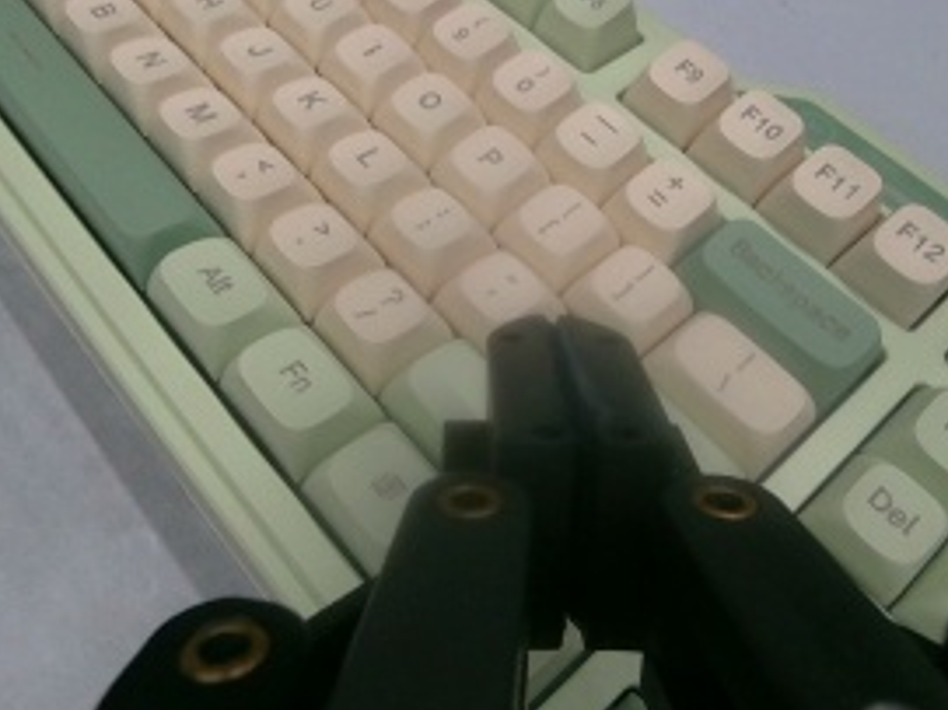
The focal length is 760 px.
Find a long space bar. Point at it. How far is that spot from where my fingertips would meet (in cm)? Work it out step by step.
Where the fingertips would meet: pixel (548, 404), depth ≈ 11.2 cm
Long space bar: pixel (141, 211), depth ≈ 13.3 cm
Ahead = object depth - fingertip depth = 13.3 - 11.2 = 2.1 cm
Right of the fingertips ≈ -7.0 cm
Down from the fingertips ≈ -3.3 cm
Total distance = sqrt(ahead^2 + right^2 + down^2) = sqrt(2.1^2 + (-7.0)^2 + (-3.3)^2) = 8.0 cm
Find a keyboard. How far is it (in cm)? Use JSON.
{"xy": [327, 152], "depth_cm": 14.6}
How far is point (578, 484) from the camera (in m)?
0.080
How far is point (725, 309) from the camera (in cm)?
13.5
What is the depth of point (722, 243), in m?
0.138
